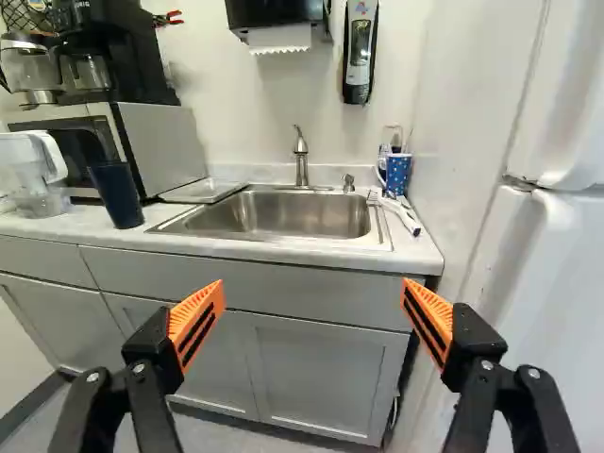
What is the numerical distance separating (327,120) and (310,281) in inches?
28.46

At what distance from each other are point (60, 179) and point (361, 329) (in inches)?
41.31

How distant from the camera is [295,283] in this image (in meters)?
0.522

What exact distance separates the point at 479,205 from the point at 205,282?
0.596 metres

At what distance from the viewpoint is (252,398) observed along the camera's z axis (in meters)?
0.785

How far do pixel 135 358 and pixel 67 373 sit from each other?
4.971ft

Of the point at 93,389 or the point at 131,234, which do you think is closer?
the point at 93,389

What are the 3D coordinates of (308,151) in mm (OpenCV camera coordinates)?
(-9, -366, 976)

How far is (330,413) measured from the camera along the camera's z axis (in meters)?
0.736

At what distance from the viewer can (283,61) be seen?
86.9 centimetres

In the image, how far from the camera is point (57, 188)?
2.339ft

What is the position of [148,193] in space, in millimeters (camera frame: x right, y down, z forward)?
(-558, -146, 775)

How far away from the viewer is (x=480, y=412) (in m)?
0.086

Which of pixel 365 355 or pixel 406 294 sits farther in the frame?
pixel 365 355

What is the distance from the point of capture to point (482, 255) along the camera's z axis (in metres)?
0.315

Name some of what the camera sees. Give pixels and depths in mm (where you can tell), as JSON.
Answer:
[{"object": "tall dark-blue tumbler", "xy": [116, 194], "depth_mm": 567}, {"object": "shallow clear tray", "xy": [200, 191]}]

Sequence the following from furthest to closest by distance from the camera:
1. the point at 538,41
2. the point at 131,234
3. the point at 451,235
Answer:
1. the point at 131,234
2. the point at 451,235
3. the point at 538,41

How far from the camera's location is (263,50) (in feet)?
2.313
